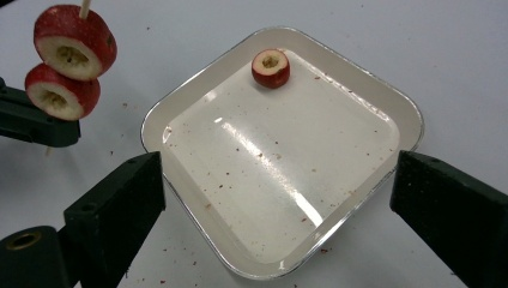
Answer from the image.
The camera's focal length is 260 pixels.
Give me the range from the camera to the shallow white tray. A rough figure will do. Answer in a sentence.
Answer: It's 7 in away.
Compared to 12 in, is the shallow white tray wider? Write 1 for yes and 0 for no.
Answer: 0
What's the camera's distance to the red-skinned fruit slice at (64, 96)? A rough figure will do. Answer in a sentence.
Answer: It's about 5 in away.
